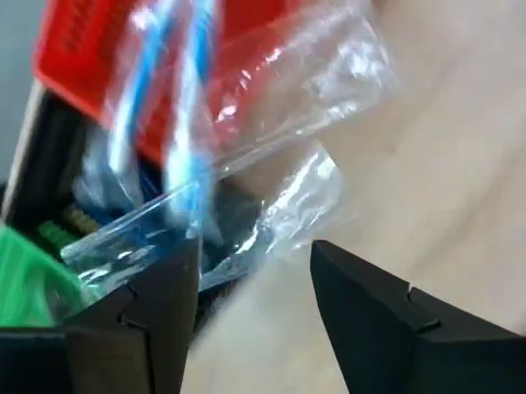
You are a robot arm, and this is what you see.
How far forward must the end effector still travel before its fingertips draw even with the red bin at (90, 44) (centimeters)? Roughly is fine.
Roughly 12 centimeters ahead of the tips.

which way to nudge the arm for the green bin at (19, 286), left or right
Hmm, left.

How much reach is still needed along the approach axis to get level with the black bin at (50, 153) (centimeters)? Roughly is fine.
Around 14 centimeters forward.

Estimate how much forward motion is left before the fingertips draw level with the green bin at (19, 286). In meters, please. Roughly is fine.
Approximately 0.13 meters.

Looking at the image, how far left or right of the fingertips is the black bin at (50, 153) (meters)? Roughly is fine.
That's 0.13 meters left.

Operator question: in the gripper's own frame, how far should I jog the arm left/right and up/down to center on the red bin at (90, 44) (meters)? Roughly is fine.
It's 0.09 meters left and 0.07 meters up.

